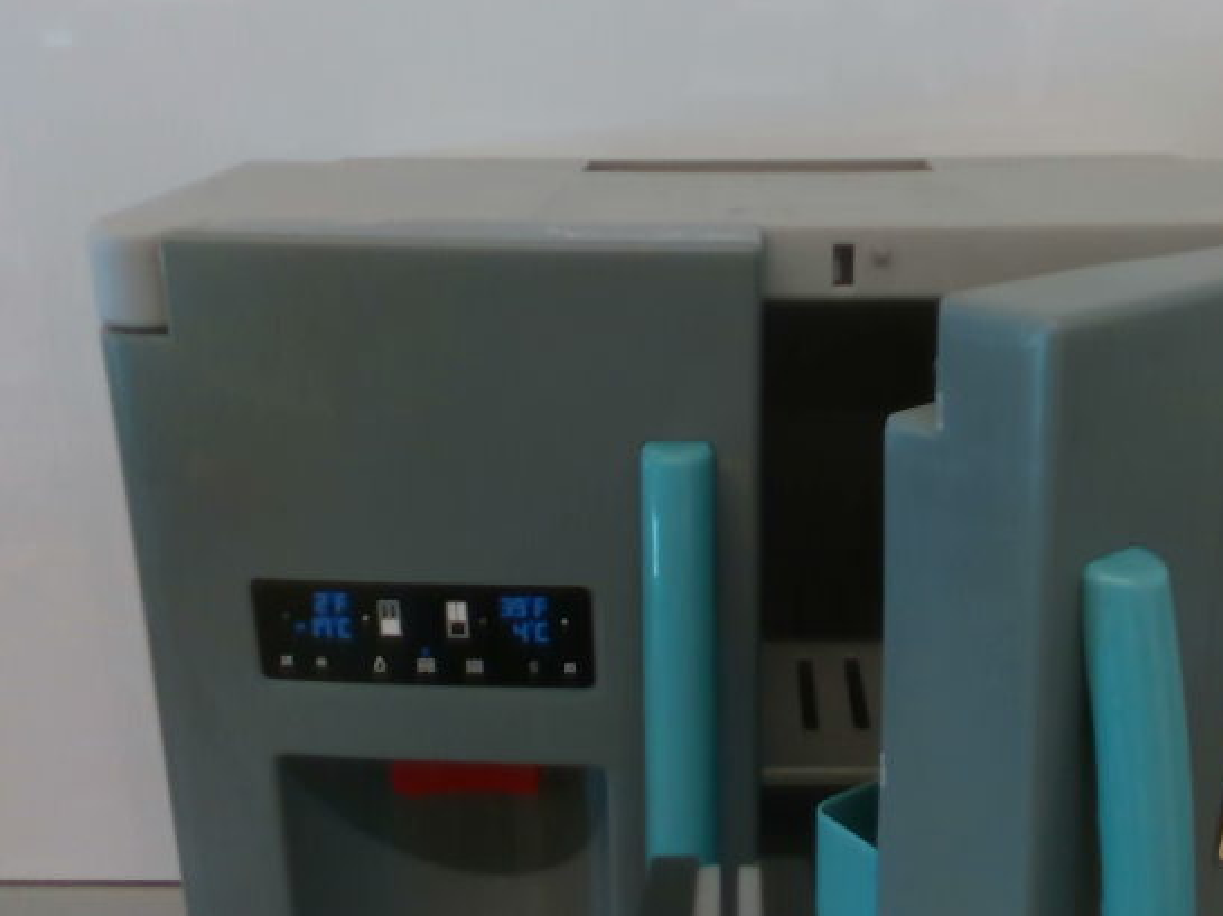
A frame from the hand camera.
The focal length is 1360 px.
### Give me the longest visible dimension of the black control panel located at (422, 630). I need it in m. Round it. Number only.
0.08

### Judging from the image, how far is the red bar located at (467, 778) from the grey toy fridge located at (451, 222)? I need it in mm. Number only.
159

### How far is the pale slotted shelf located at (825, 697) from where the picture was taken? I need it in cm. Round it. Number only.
42

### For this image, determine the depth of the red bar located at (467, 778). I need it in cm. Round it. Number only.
39

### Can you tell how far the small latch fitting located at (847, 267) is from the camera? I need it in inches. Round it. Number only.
14

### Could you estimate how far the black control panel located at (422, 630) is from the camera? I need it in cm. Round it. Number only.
34

